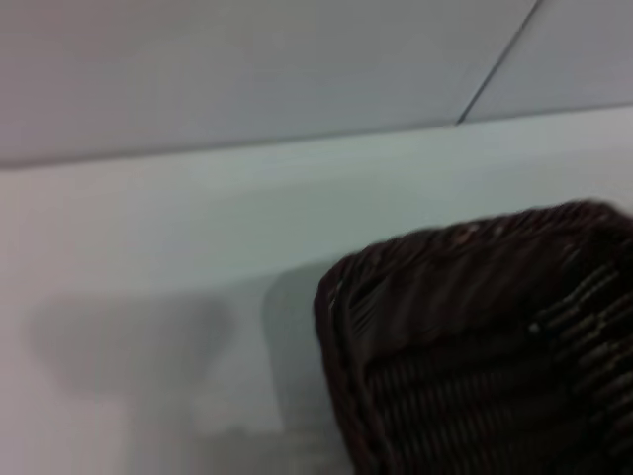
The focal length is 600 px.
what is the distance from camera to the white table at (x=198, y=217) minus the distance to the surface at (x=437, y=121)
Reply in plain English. Around -8.8 centimetres, I think.
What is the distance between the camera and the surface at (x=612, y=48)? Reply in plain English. 48.2 centimetres from the camera.
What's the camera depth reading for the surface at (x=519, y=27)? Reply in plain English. Close to 43.0 centimetres.
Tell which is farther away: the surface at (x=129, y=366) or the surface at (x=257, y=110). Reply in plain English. Looks like the surface at (x=257, y=110).
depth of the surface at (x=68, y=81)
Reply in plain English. 35.1 centimetres or so.
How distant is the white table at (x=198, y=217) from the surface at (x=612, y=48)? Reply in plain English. Best guess: 35.2 centimetres.
